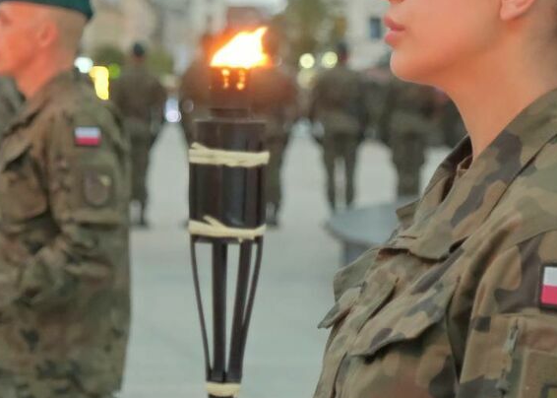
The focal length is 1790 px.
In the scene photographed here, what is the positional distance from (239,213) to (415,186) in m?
18.2

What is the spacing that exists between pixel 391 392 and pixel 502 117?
0.38 metres

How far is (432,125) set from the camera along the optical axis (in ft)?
69.3

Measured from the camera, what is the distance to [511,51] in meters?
2.19

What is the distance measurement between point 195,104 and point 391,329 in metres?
18.0

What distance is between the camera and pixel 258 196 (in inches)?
118

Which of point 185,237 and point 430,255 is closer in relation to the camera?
point 430,255

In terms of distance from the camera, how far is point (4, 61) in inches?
216

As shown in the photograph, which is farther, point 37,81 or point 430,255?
point 37,81

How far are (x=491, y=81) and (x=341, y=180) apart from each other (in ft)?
87.8

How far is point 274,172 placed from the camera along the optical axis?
19139 millimetres

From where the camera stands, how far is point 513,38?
2182 mm

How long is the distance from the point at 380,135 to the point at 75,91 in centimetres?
1891

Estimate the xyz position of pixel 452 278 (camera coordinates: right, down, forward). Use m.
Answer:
(0.20, 0.09, 2.06)

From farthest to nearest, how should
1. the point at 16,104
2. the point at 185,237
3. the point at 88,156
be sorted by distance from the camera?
the point at 185,237 → the point at 16,104 → the point at 88,156

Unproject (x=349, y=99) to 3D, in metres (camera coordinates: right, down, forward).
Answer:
(0.84, -1.16, 21.04)

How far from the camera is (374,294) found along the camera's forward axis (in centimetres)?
223

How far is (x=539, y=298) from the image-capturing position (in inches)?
76.2

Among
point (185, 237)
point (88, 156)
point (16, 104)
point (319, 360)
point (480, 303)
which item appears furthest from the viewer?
point (185, 237)

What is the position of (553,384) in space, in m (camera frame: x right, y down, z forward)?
(0.29, 0.20, 1.91)

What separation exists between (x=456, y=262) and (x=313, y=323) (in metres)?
10.4

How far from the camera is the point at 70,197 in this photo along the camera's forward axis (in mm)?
5094

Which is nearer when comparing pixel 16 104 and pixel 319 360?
pixel 16 104
